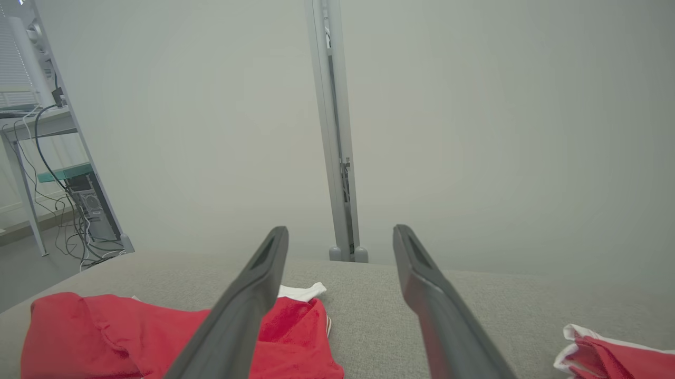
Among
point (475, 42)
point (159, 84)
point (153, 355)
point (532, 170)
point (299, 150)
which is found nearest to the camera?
point (153, 355)

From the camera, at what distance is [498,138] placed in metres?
0.539

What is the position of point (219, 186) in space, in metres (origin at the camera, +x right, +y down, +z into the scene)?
(-0.369, -0.077, 0.818)

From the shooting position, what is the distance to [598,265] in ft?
1.842

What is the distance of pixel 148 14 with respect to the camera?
2.210 feet

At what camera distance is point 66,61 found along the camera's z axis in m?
0.833

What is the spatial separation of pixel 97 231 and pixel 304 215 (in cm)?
173.7

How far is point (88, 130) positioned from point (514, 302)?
52.69 inches

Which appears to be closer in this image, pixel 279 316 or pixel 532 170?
pixel 279 316

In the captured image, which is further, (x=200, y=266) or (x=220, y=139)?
(x=220, y=139)

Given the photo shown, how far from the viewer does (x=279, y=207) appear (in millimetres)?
777

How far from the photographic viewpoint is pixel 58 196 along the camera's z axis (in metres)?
2.375

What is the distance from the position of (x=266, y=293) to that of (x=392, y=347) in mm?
240

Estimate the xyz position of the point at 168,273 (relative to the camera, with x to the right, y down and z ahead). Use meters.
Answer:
(-0.310, 0.116, 0.478)

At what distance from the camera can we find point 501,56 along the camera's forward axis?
48.6 cm

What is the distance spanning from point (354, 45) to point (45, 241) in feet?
8.678

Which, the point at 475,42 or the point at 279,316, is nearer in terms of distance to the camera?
the point at 279,316

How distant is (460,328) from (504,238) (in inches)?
25.89

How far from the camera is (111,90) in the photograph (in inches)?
32.12

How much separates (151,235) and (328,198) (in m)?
0.791

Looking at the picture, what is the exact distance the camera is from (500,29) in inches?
18.57

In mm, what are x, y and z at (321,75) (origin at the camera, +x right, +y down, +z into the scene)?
(-34, -314, 602)

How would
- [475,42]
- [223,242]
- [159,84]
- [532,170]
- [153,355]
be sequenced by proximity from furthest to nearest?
[223,242], [159,84], [532,170], [475,42], [153,355]
